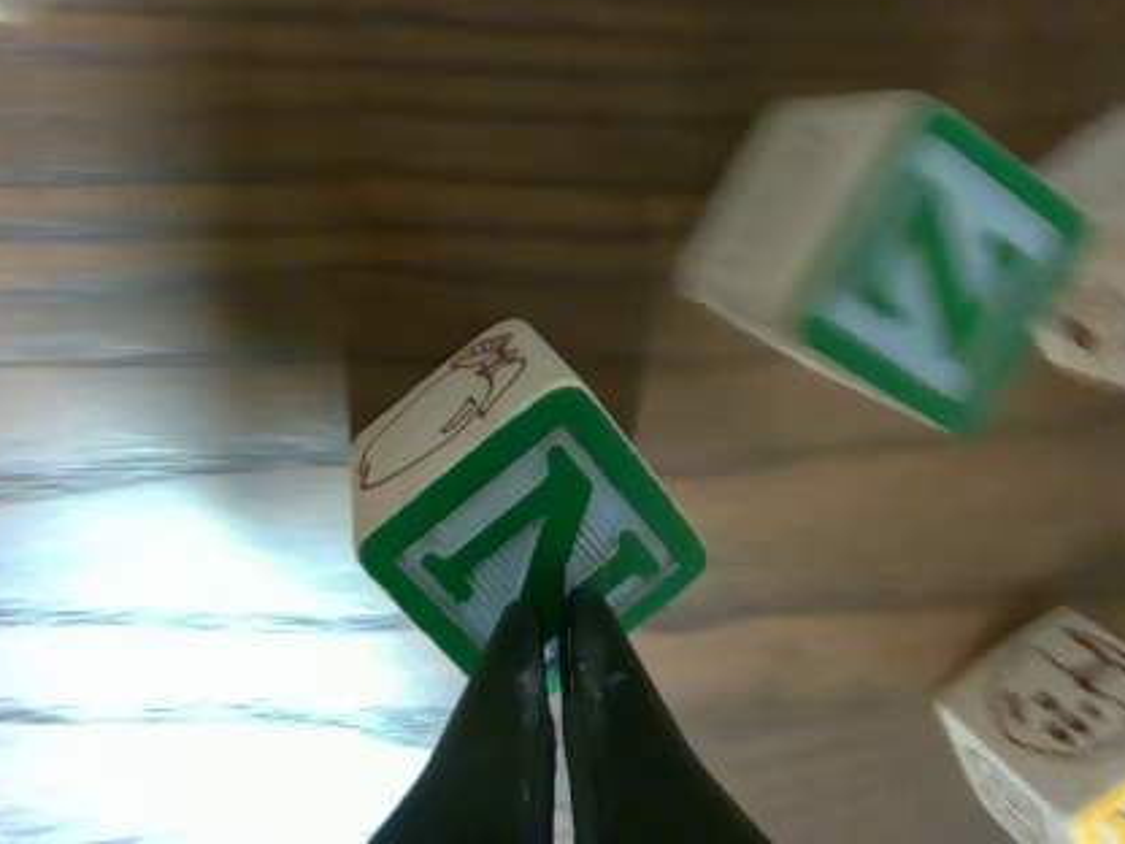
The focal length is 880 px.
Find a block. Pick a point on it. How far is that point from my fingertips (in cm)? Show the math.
Where the fingertips would meet: at (522, 676), depth ≈ 9.5 cm
Block: at (885, 247), depth ≈ 9.5 cm
Ahead = object depth - fingertip depth = 9.5 - 9.5 = 0.0 cm
Right of the fingertips ≈ 4.0 cm
Down from the fingertips ≈ -4.6 cm
Total distance = √(ahead² + right² + down²) = √(0.0² + 4.0² + (-4.6)²) = 6.1 cm
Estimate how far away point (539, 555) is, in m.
0.096
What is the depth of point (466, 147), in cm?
11.3
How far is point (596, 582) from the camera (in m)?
0.099
